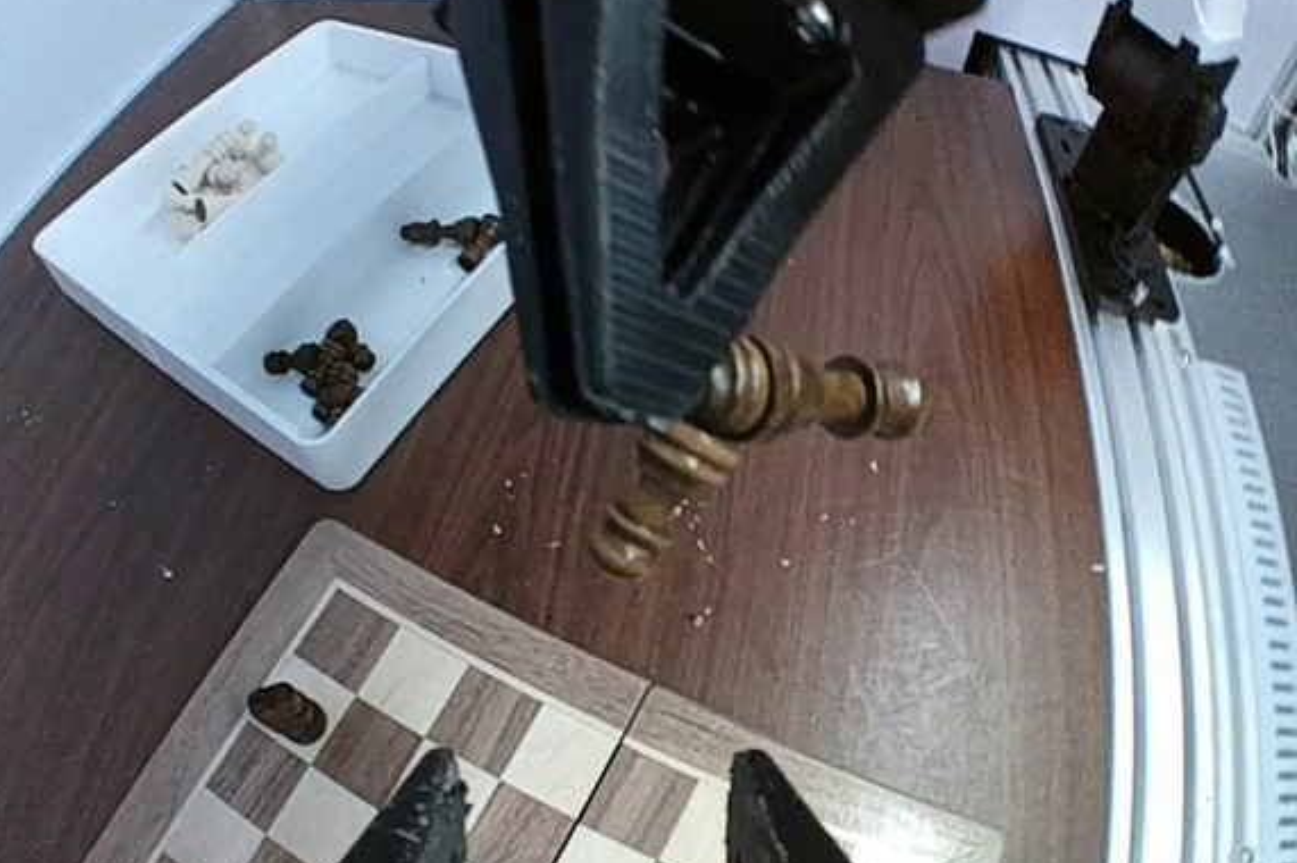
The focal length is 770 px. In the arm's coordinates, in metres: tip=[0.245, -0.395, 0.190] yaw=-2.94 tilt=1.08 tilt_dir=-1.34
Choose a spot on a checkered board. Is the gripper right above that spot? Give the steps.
Checkered board: at (593, 771)
Spot straight below the gripper: (627, 848)
Offset right in the image ≈ -0.011 m
Offset up in the image ≈ 0.027 m
Image right, in the arm's axes = (cos(yaw), sin(yaw)) = (cos(-2.94), sin(-2.94)) = (-0.980, -0.200)
Image up, in the arm's axes = (-sin(yaw), cos(yaw)) = (0.200, -0.980)
Move = offset right · image right + offset up · image up = -0.011 · (-0.980, -0.200) + 0.027 · (0.200, -0.980) = (0.016, -0.024) m
New position = tip + move = (0.245, -0.395) + (0.016, -0.024) = (0.261, -0.419) m
Distance to move = √(0.016² + (-0.024)²) = 0.029 m
Lined up (within 0.02 m)? 0.029 ≥ 0.02, so no
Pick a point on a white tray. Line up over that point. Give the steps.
White tray: at (366, 107)
Spot straight below the gripper: (627, 848)
Offset right in the image ≈ -0.156 m
Offset up in the image ≈ 0.398 m
Image right, in the arm's axes = (cos(yaw), sin(yaw)) = (cos(-2.94), sin(-2.94)) = (-0.980, -0.200)
Image up, in the arm's axes = (-sin(yaw), cos(yaw)) = (0.200, -0.980)
Move = offset right · image right + offset up · image up = -0.156 · (-0.980, -0.200) + 0.398 · (0.200, -0.980) = (0.232, -0.359) m
New position = tip + move = (0.245, -0.395) + (0.232, -0.359) = (0.477, -0.754) m
Distance to move = √(0.232² + (-0.359)²) = 0.427 m
Lined up already (within 0.02 m)? 0.427 ≥ 0.02, so no
